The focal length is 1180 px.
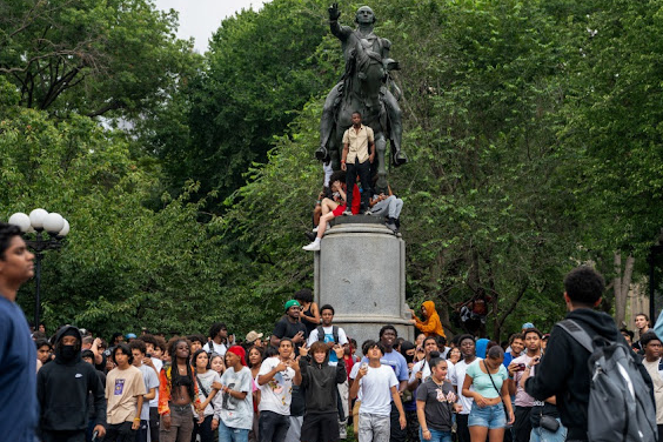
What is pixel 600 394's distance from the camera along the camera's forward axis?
6542 mm

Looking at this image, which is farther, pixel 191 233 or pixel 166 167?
pixel 166 167

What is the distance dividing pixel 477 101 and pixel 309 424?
20893 mm

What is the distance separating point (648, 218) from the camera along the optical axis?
3070 cm

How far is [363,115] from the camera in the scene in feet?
66.5

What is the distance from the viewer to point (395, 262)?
1983 cm

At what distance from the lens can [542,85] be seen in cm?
3454

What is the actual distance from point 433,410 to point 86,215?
18.2m

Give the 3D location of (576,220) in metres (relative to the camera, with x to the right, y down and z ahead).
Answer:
(7.35, -0.02, 35.27)

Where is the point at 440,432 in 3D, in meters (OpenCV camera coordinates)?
(1.27, 2.47, 13.76)

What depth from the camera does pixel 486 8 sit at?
3602 cm

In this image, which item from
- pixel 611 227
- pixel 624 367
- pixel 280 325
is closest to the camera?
pixel 624 367

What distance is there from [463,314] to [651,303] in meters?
4.83

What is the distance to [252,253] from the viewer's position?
4124 cm

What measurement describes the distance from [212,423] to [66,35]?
29.7 metres

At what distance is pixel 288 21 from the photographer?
44.0m

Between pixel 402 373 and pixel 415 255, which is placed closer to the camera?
pixel 402 373

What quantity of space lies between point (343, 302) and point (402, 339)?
4.26ft

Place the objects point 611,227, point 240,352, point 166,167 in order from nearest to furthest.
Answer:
point 240,352 < point 611,227 < point 166,167

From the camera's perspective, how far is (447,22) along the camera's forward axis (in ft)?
114

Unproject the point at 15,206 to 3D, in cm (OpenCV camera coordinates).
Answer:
(-738, -34, 2792)

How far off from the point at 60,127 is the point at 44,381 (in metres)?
28.0

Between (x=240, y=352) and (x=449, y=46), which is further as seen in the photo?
(x=449, y=46)
